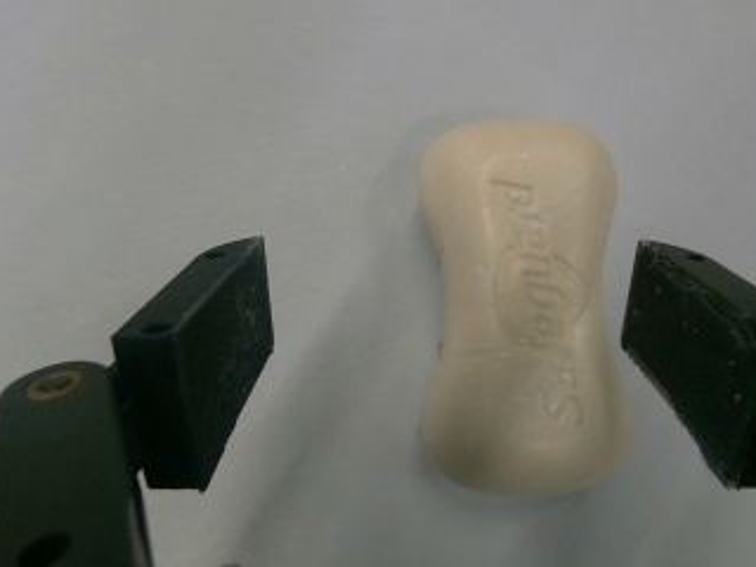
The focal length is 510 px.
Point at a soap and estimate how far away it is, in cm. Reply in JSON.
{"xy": [525, 409], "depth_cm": 11.5}
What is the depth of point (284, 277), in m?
0.148
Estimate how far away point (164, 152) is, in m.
0.150
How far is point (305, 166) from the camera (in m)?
0.151
